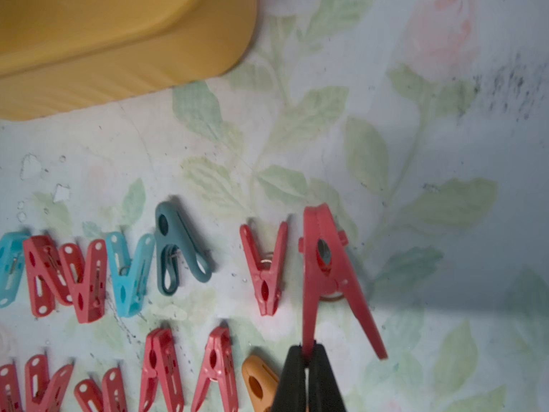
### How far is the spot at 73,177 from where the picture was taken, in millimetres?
The camera is 208 millimetres from the spot at 73,177.

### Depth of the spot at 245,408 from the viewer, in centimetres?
The camera is 16.5 centimetres from the spot at 245,408.

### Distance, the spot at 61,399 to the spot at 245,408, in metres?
Best guess: 0.151 metres.

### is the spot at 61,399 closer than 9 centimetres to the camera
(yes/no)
no

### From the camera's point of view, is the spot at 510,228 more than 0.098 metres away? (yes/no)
yes

